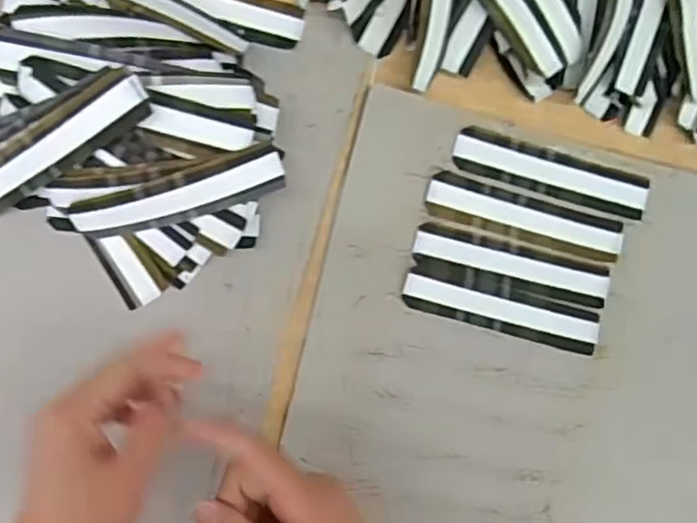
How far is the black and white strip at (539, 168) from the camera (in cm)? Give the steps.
Endpoints: (454, 142), (647, 200)
Actual size ≈ 14.2 cm
Size in pixels = √((647 − 454)² + (200 − 142)²) = 202 px
Focal length ≈ 670 px
Distance from the camera = focal length × actual size / size in pixels = 670 × 14.2 / 202 = 47.1 cm
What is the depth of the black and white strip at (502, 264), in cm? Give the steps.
Endpoints: (416, 235), (607, 290)
Actual size ≈ 14.3 cm
Size in pixels = √((607 − 416)² + (290 − 235)²) = 199 px
Distance from the camera = focal length × actual size / size in pixels = 670 × 14.3 / 199 = 48.1 cm
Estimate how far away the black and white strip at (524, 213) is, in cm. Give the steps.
Endpoints: (430, 185), (622, 242)
Actual size ≈ 14.1 cm
Size in pixels = √((622 − 430)² + (242 − 185)²) = 200 px
Distance from the camera = focal length × actual size / size in pixels = 670 × 14.1 / 200 = 47.2 cm
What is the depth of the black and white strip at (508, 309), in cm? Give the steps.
Endpoints: (403, 284), (598, 340)
Actual size ≈ 14.3 cm
Size in pixels = √((598 − 403)² + (340 − 284)²) = 203 px
Distance from the camera = focal length × actual size / size in pixels = 670 × 14.3 / 203 = 47.2 cm
